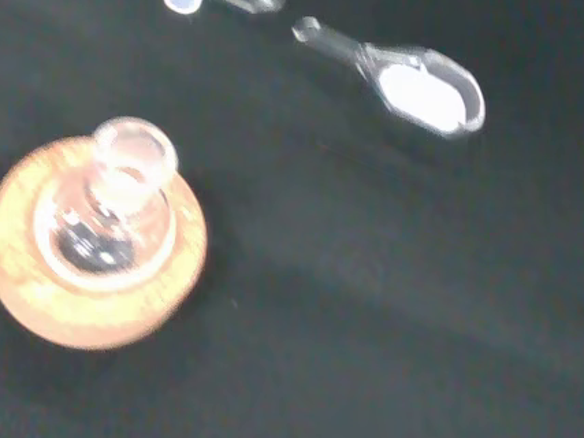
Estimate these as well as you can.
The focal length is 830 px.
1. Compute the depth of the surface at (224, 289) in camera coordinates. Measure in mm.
Estimated at 360 millimeters.
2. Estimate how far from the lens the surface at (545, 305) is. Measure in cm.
The surface at (545, 305) sits about 41.6 centimeters away.
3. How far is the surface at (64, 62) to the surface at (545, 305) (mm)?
Approximately 257 millimeters.
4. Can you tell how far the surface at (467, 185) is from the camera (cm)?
42.9 centimeters.
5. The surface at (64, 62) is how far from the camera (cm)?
It's about 37.5 centimeters away.
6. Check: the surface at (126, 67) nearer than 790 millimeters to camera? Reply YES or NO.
YES
